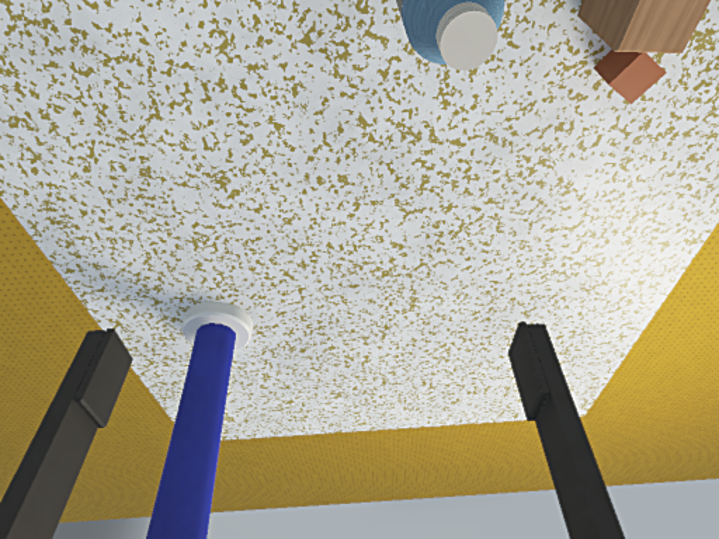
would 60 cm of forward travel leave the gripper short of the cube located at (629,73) no
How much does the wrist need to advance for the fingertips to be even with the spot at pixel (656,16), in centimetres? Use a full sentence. To be level with the spot at pixel (656,16), the gripper must still advance 25.9 cm.
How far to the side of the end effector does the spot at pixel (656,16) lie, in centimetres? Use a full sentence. The sideways correction needed to align the end effector with the spot at pixel (656,16) is 20.3 cm right.
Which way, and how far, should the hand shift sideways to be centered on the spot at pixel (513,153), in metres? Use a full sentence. Seen from the wrist camera, the spot at pixel (513,153) is offset from the fingertips by 0.163 m right.
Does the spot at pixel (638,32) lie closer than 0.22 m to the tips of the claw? no
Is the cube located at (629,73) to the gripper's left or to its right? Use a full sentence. To bring the tool in line with the cube located at (629,73), nudge it right.
